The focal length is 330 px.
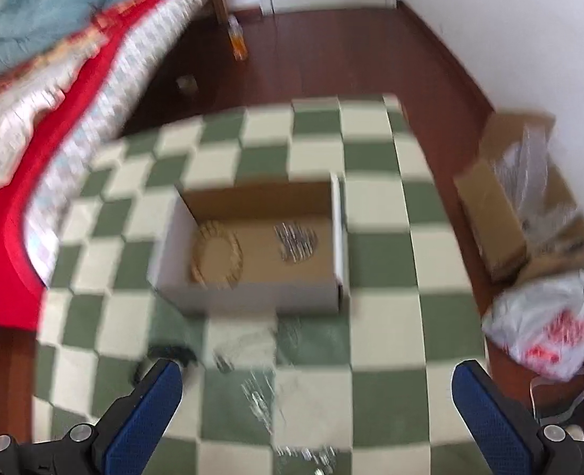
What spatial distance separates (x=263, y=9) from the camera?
1918 mm

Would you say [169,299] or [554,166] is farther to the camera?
[554,166]

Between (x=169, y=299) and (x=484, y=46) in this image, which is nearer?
(x=169, y=299)

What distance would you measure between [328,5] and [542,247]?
213.1 centimetres

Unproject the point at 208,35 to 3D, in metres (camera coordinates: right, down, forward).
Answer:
(-0.565, -1.334, 1.824)

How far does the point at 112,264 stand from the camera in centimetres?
40.2

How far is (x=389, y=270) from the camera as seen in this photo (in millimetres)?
349

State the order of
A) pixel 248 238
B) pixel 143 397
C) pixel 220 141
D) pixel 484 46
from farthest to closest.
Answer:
pixel 484 46 → pixel 220 141 → pixel 248 238 → pixel 143 397

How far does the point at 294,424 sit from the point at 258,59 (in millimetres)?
1668

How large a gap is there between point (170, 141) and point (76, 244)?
0.229 meters

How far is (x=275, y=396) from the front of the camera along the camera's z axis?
0.961 ft

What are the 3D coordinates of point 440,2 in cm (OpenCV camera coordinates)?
(73.2, -126.2, 126.5)

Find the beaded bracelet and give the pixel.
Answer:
[216, 261]

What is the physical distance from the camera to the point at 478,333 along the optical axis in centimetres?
29.7

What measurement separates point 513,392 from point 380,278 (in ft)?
1.973

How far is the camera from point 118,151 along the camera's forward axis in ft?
1.757

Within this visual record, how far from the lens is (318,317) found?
1.087 ft

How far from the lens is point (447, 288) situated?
329 millimetres

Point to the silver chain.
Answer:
(296, 241)
